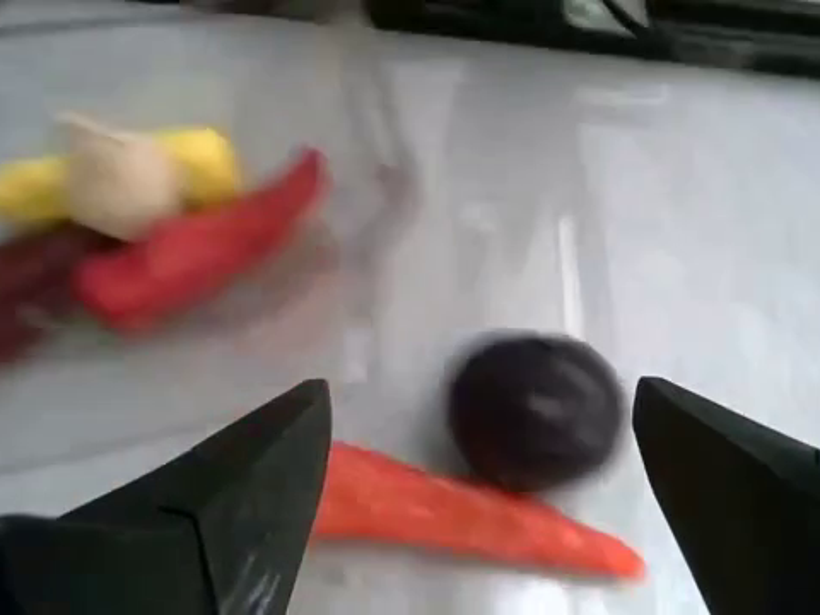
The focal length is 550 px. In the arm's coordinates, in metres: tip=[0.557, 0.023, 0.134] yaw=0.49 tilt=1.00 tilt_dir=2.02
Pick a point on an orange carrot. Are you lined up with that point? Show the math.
Orange carrot: pixel (388, 503)
Going straight down, the gripper lands at: (445, 535)
Offset right in the image: about -0.019 m
Offset up in the image: about 0.008 m
Image right, in the arm's axes = (cos(yaw), sin(yaw)) = (cos(0.49), sin(0.49)) = (0.882, 0.471)
Image up, in the arm's axes = (-sin(yaw), cos(yaw)) = (-0.471, 0.882)
Move = offset right * image right + offset up * image up = -0.019 * (0.882, 0.471) + 0.008 * (-0.471, 0.882) = (-0.021, -0.002) m
Target = tip + move = (0.557, 0.023) + (-0.021, -0.002) = (0.536, 0.021) m
Distance to move = sqrt((-0.021)^2 + (-0.002)^2) = 0.021 m
Lined up (within 0.02 m)? 0.021 >= 0.02, so no
